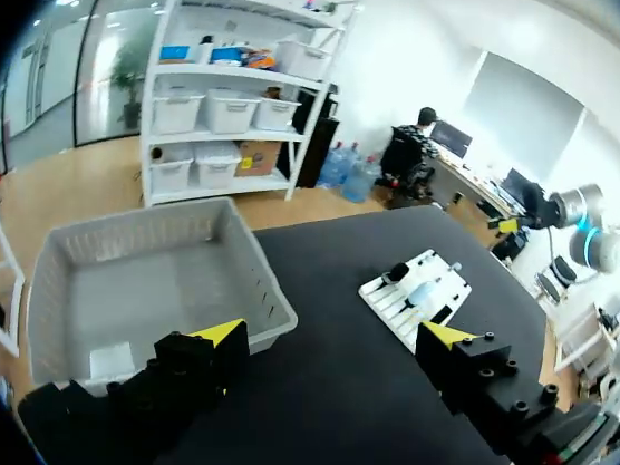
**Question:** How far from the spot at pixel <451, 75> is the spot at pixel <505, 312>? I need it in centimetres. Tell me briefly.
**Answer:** Looks like 327.5cm.

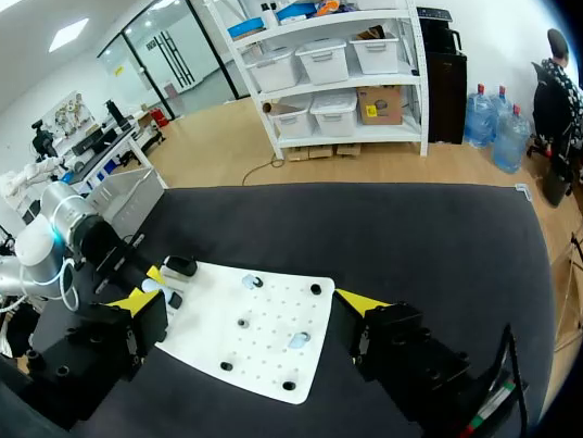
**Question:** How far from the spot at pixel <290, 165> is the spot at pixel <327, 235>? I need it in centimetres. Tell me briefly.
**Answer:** Looks like 149.7cm.

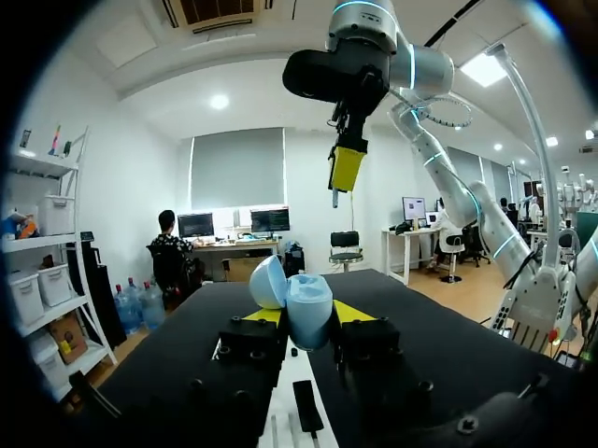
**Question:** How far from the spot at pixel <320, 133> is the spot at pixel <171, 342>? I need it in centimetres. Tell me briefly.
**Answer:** Looks like 325.5cm.

